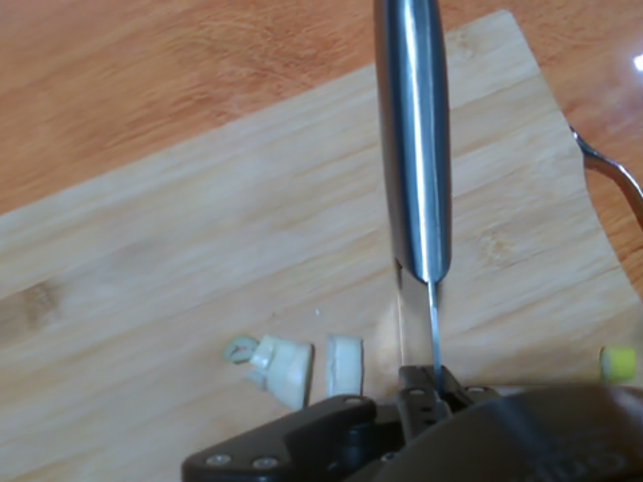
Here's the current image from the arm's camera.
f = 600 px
**In this picture, how far from the camera is the spot at (611, 226)?**
Estimated at 28.8cm.

**Is the spot at (519, 107) more distant from the camera than 40cm?**
no

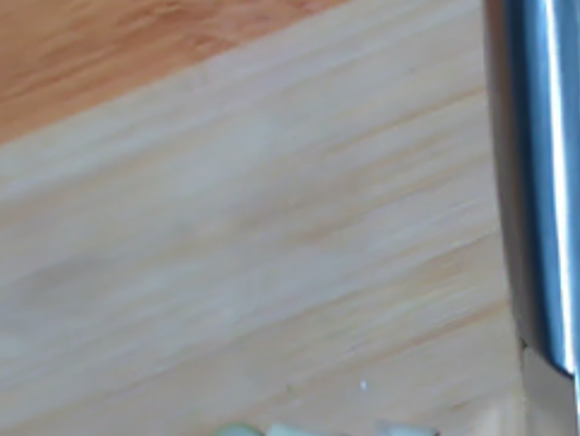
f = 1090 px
**In this picture, how far from the camera is the spot at (78, 258)?**
Estimated at 29.8cm.

**Is the spot at (328, 340) more distant from the camera than 60cm?**
no

